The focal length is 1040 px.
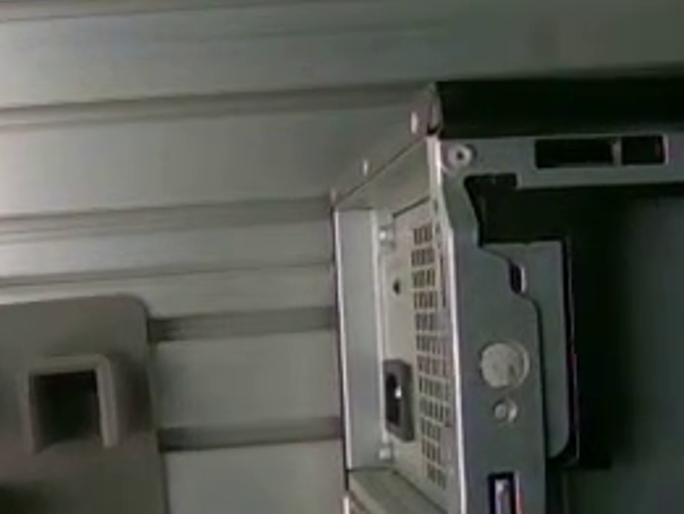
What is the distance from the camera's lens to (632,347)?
0.223 meters

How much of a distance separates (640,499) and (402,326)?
4.66 inches

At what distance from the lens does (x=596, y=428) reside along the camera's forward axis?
0.220 metres

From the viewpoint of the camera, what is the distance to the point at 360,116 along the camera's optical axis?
14.87 inches

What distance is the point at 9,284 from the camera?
0.360 m

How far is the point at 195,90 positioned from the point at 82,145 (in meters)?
0.045

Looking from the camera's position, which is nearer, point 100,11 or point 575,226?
point 575,226

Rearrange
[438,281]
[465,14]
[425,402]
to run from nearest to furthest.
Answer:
[438,281] → [425,402] → [465,14]

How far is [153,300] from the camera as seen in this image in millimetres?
366

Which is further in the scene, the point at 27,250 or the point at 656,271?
the point at 27,250

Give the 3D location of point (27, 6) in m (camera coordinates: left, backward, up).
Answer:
(0.113, -0.365, 0.090)

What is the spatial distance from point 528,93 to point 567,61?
0.185 metres

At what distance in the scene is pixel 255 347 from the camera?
36.9 centimetres

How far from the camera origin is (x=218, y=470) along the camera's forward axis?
0.366 m

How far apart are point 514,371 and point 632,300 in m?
0.035

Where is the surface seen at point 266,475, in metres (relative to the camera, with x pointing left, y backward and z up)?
(0.027, -0.368, -0.078)

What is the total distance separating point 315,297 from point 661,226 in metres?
0.167

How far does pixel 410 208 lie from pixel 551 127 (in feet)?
0.332

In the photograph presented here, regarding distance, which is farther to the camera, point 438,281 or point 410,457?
point 410,457

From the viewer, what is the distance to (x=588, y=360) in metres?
0.221

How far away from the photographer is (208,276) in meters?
0.369

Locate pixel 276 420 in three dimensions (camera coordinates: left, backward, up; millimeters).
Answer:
(24, -369, -59)

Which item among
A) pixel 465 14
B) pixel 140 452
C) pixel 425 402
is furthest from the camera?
pixel 465 14
